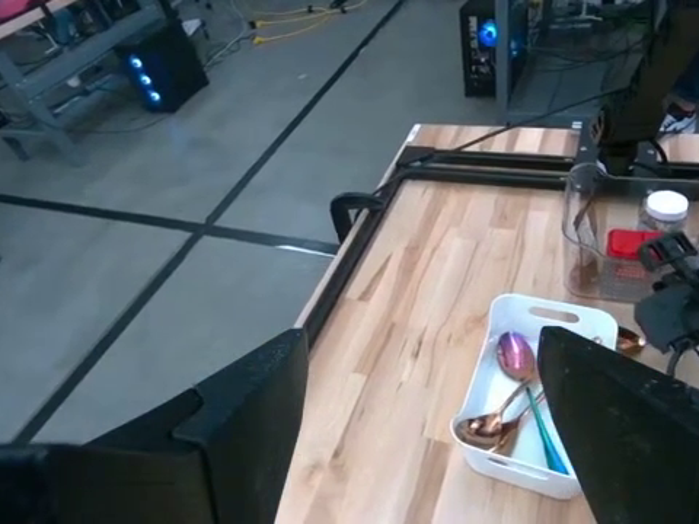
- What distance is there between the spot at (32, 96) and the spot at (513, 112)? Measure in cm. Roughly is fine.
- ~286 centimetres
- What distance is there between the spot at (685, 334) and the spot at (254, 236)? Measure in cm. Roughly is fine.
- ~208 centimetres
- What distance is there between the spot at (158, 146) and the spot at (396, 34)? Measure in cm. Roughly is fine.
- ~203 centimetres
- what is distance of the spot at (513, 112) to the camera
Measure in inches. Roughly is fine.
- ~89 inches
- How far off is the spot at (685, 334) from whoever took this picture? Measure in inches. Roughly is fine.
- ~16 inches
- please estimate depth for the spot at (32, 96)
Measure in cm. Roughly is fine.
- ~303 centimetres
